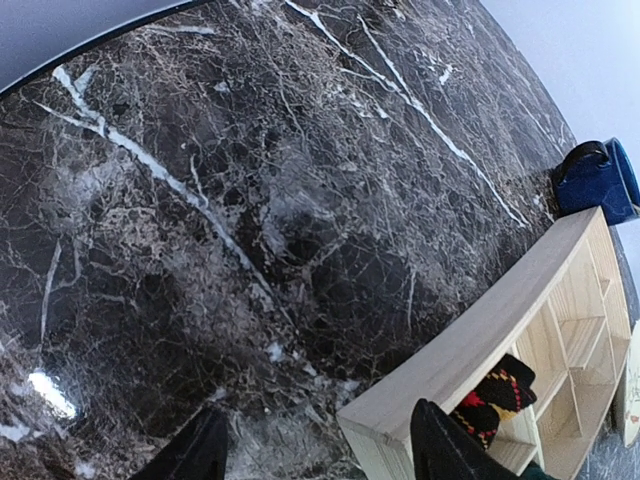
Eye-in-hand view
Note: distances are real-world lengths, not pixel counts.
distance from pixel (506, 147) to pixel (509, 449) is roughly 25.5 cm
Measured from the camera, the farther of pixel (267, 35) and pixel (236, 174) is pixel (267, 35).
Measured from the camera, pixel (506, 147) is 28.0 cm away.
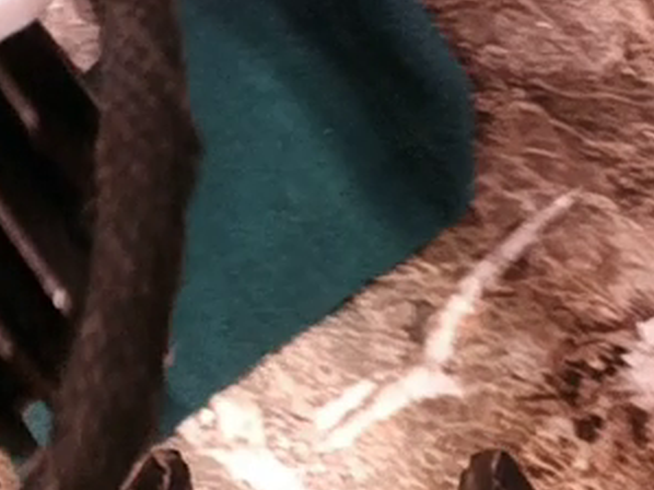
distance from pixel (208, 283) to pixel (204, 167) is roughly 2.5 cm
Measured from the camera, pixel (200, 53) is 16.4 cm away.
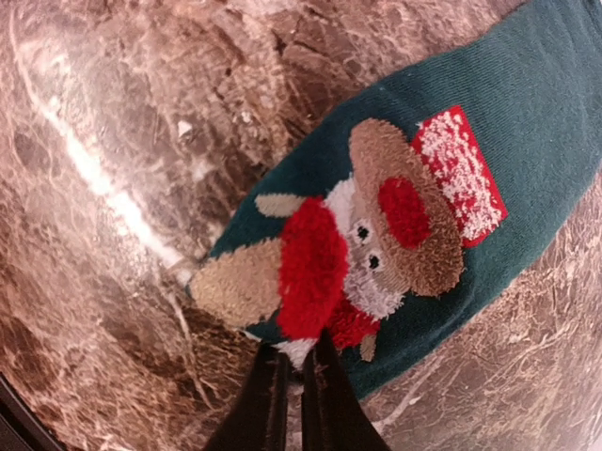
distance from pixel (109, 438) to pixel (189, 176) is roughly 9.8 cm
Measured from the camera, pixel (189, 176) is 7.8 cm away.
